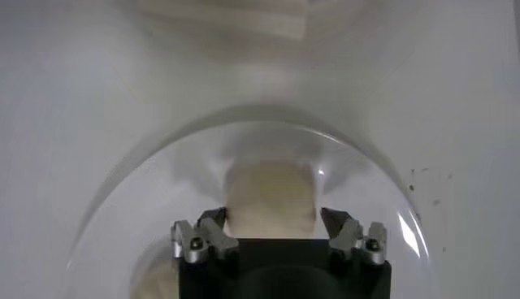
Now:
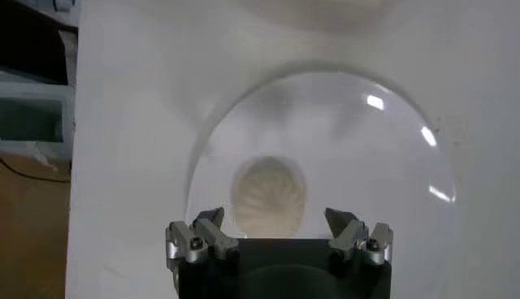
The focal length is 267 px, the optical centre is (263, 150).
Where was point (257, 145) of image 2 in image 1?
[163, 224]
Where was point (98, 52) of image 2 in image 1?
out of view
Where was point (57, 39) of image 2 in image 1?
out of view
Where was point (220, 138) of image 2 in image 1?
[107, 221]
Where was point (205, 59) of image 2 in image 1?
[99, 110]
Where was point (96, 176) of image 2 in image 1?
out of view
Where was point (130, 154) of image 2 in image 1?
out of view
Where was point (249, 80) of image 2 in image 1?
[157, 135]
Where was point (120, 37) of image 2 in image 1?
out of view
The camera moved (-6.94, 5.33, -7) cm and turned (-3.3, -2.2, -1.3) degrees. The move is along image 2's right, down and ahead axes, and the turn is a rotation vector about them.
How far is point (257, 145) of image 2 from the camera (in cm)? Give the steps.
Same point in image 1: (163, 224)
Lens distortion: small
Corrected for the turn = (163, 224) rotated by (3.3, 2.2, 1.3) degrees = (174, 205)
Disparity in x = 174 - 257 = -83 px
Pixels from centre = 174 - 263 = -89 px
Depth = (focal length * move right - pixels from centre * move ahead) / disparity = (267 * (-6.94) - (-89) * (-7)) / (-83) = (-1852.98 - 623) / (-83) = -2475.98 / (-83) = 29.8 cm
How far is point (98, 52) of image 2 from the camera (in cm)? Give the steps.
Same point in image 1: out of view, so can't triangulate
Depth ≈ 30.0 cm
